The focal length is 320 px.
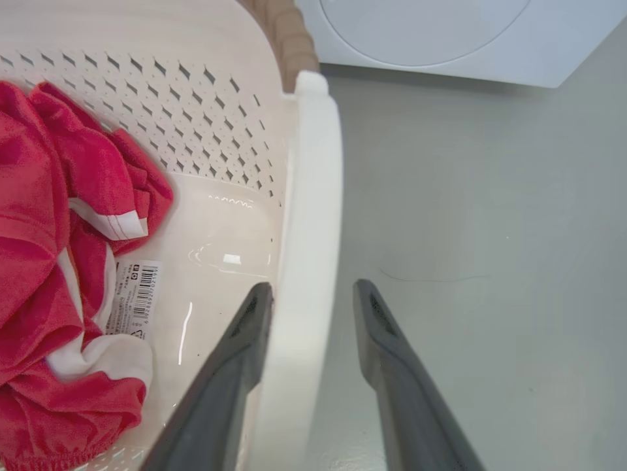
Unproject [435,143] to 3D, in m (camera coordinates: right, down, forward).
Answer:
(0.093, -0.070, 0.253)

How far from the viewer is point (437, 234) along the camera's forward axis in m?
0.231

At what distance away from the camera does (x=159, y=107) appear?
0.184m

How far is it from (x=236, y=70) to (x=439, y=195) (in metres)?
0.162

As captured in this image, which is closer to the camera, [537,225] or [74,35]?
[74,35]

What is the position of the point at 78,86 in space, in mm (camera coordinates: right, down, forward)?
(-129, -82, 177)

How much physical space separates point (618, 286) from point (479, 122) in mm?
151

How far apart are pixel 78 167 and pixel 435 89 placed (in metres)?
0.258

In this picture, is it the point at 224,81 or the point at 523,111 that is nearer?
the point at 224,81

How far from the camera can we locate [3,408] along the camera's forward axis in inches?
5.29

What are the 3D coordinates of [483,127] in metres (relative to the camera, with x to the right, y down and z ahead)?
(0.131, -0.083, 0.256)

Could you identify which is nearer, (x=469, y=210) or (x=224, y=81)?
(x=224, y=81)

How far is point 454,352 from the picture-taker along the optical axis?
0.681ft

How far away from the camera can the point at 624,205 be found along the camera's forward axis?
22.9 centimetres

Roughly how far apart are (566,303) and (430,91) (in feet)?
0.611

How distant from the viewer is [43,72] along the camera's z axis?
17.1 cm

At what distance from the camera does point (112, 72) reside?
0.559 feet

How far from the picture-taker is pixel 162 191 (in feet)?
0.670

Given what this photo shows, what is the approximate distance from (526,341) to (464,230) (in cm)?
8.4

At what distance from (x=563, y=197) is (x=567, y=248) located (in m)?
0.038

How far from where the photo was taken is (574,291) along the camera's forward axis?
0.706 feet
